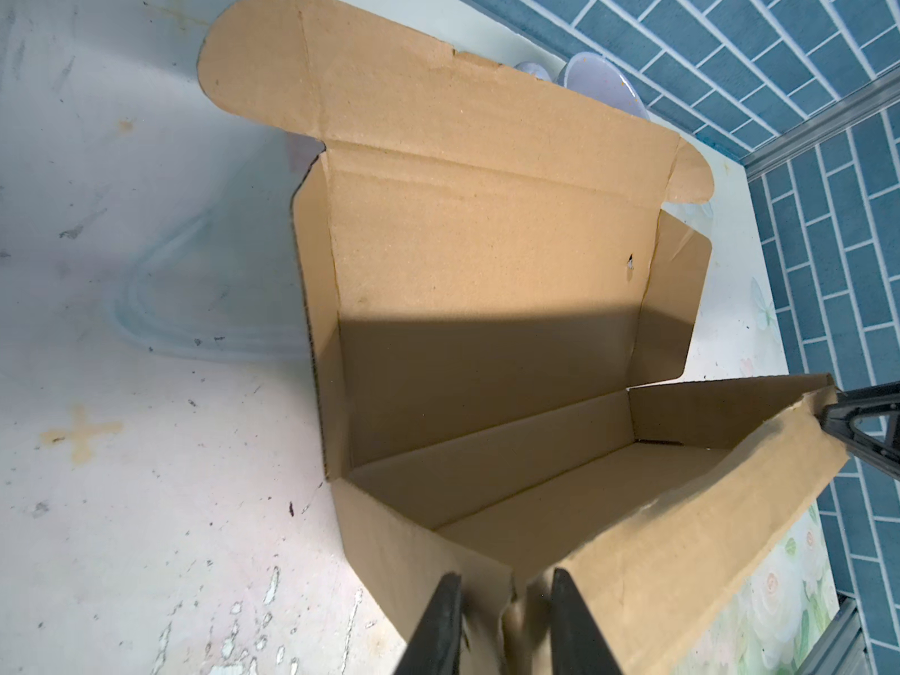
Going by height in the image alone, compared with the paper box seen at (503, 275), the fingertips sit lower.
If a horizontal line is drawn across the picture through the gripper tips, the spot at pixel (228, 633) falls below it.
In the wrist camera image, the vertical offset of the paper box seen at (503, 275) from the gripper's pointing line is 2.1 centimeters up.
